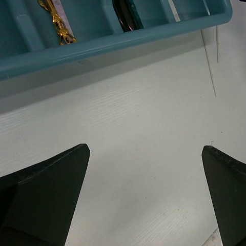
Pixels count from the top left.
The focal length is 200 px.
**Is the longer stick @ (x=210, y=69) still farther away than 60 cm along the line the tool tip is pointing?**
no

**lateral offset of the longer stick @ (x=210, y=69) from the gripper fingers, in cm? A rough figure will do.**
right: 14

